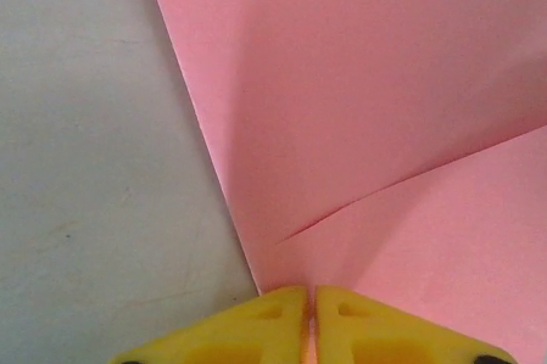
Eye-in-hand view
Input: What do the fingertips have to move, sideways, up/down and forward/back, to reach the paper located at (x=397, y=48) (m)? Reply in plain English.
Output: 0.020 meters right, 0.043 meters up and 0.034 meters forward from the fingertips.
